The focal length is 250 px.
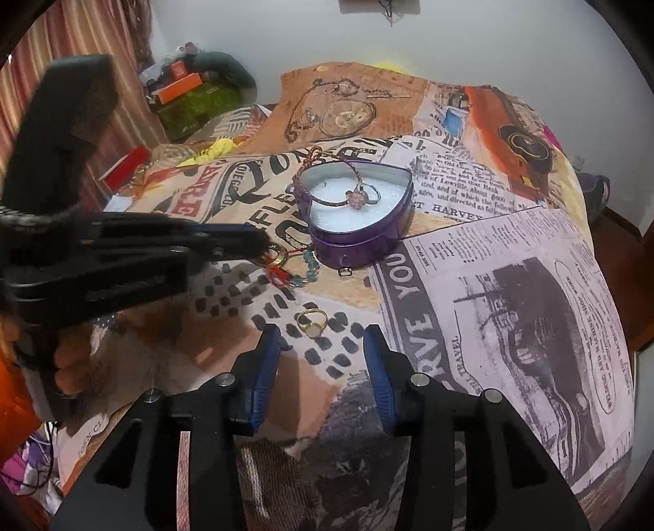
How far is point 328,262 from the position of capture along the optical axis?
0.180 metres

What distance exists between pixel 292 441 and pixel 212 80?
1.785m

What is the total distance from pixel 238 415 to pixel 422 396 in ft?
0.187

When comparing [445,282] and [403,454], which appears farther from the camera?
[445,282]

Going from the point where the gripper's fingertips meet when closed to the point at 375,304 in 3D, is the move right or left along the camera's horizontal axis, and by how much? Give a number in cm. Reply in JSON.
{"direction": "right", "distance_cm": 3.4}

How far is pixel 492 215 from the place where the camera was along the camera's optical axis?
0.617ft

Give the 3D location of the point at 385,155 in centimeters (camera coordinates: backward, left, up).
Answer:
(-25.5, -7.5, 12.8)

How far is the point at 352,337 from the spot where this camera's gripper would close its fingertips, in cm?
2.4

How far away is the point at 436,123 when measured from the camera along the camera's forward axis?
399mm

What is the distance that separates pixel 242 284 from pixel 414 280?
118 mm

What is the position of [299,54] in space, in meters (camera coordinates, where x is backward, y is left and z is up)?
(-1.086, 0.117, 1.276)

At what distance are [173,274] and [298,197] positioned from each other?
0.139 m

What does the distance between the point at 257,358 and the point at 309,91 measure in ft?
2.071

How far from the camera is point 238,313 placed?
0.153 m

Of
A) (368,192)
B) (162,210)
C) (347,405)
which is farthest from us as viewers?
(162,210)

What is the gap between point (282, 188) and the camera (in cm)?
25.4

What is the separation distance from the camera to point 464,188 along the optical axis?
0.690ft

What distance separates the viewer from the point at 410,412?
6.5 centimetres

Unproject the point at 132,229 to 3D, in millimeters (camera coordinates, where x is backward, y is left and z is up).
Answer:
(-124, 115, 25)

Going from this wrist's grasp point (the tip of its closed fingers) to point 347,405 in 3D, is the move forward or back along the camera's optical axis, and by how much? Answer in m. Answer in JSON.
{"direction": "back", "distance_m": 0.021}

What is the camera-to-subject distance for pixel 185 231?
0.132 m

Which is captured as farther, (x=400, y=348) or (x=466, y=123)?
(x=466, y=123)

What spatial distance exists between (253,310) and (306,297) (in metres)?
0.036

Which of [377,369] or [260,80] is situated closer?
[377,369]

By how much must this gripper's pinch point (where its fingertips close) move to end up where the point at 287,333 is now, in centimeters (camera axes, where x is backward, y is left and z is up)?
(-1.9, 2.0, -0.2)

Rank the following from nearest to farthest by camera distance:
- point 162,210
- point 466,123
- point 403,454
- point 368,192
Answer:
1. point 403,454
2. point 368,192
3. point 162,210
4. point 466,123

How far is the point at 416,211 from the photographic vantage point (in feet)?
0.679
